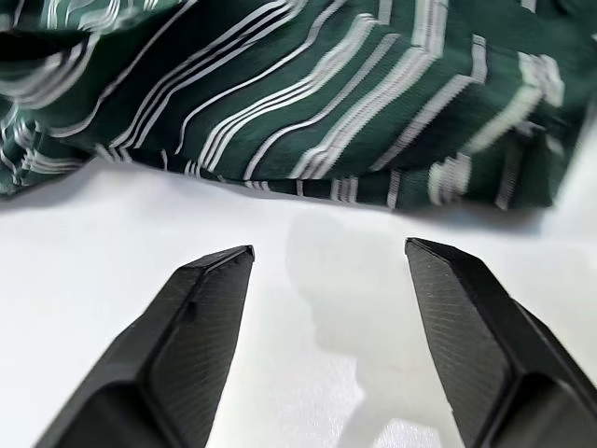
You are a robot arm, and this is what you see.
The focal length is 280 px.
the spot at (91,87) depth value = 155 millimetres
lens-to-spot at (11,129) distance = 206 millimetres
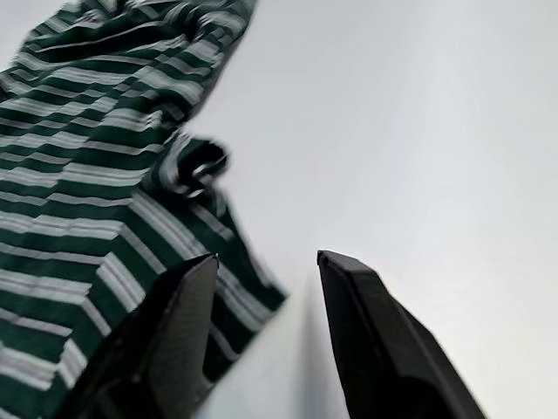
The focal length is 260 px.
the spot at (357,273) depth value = 72 millimetres
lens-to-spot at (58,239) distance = 144 millimetres
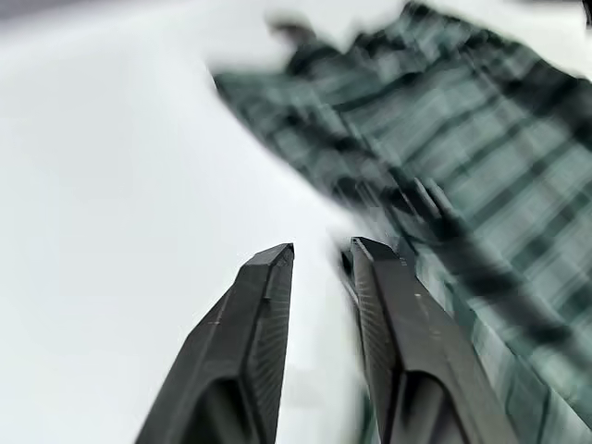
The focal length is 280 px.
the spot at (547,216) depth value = 250 millimetres
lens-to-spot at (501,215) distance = 247 millimetres
